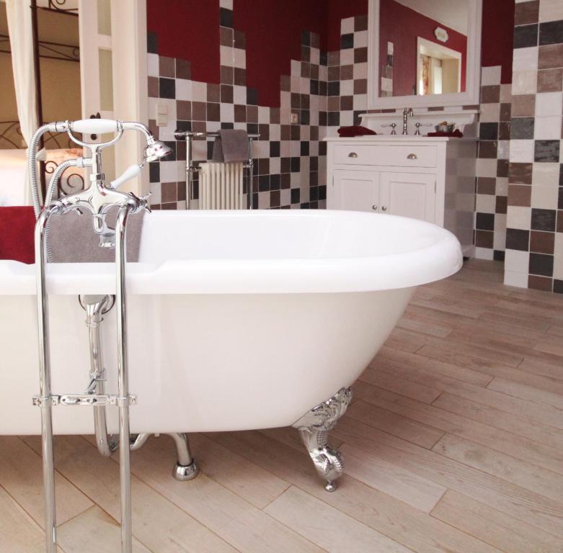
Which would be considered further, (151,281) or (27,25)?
(27,25)

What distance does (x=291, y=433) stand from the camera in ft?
6.05

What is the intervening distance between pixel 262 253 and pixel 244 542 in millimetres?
1012

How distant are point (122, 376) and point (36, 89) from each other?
9.98ft

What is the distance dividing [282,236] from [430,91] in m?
2.70

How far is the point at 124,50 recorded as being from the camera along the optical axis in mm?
3459

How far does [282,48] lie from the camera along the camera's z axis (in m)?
4.44

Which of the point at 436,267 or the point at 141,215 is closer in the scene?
the point at 436,267

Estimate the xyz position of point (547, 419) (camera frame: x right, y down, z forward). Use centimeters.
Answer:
(85, 46, 193)

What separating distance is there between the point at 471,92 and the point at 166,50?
2068 mm

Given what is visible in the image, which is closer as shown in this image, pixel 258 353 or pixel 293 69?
pixel 258 353

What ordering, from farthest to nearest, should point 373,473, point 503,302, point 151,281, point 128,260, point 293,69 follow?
point 293,69 > point 503,302 > point 128,260 > point 373,473 > point 151,281

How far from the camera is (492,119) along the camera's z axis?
13.4 ft

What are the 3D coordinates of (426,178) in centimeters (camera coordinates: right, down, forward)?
(92, -62, 382)

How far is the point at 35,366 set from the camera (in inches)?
54.0

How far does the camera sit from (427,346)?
2568mm

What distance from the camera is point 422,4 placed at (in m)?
4.29

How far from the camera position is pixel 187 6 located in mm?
3686

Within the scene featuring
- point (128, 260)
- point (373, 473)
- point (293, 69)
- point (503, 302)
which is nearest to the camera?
point (373, 473)

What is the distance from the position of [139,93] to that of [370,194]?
64.2 inches

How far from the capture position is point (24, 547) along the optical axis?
1.31 m

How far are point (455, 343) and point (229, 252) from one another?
1141mm

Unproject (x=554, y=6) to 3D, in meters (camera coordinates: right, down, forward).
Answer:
(1.45, -1.43, 3.18)
